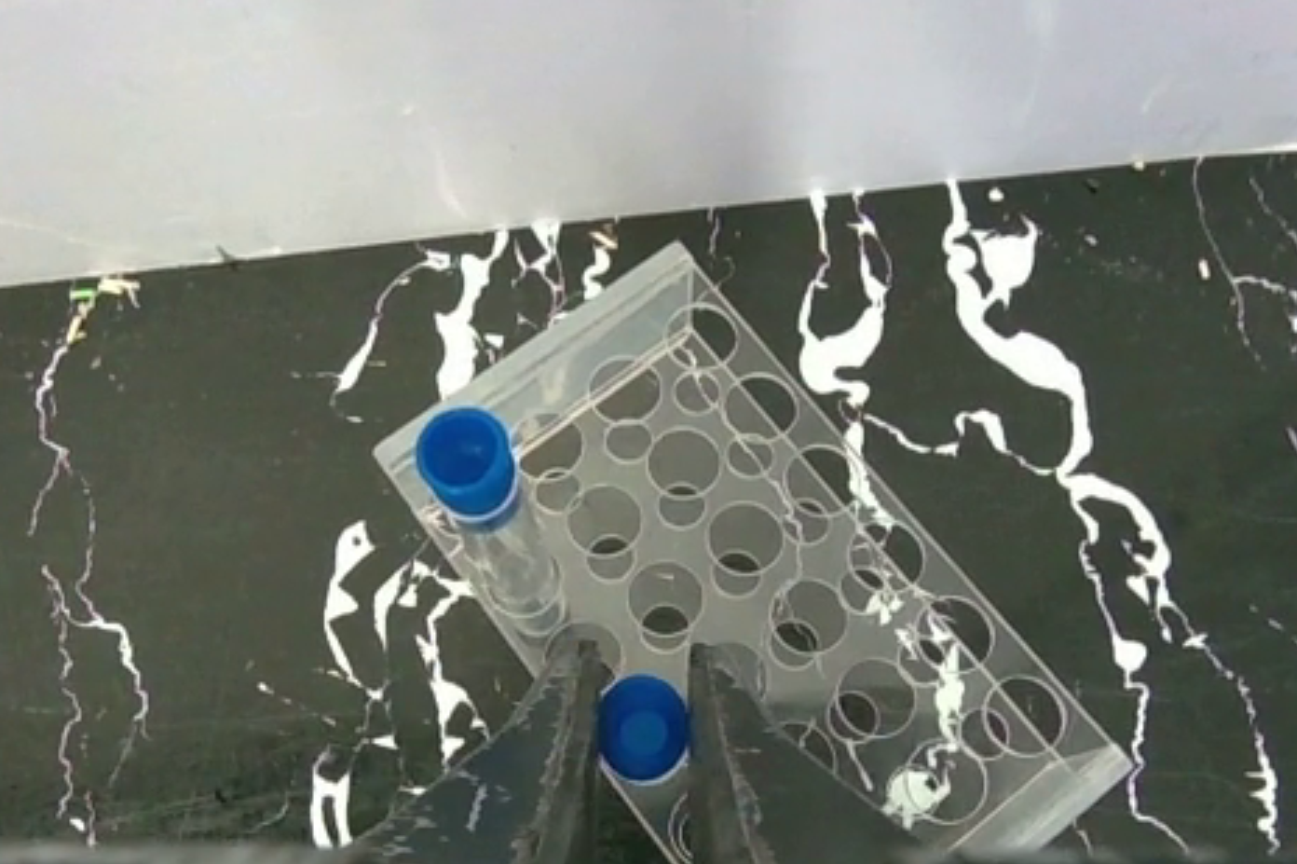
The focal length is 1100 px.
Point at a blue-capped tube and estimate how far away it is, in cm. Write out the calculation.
Location: (644, 728)
Edges: (644, 675), (644, 784)
Size in the image = 784 - 675 = 109 px
Actual size: about 1.3 cm
Distance = focal length * actual size / size in the image = 1100 * 1.3 / 109 = 13.1 cm
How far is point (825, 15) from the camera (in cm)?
20.9
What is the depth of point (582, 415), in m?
0.24
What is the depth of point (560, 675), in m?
0.13
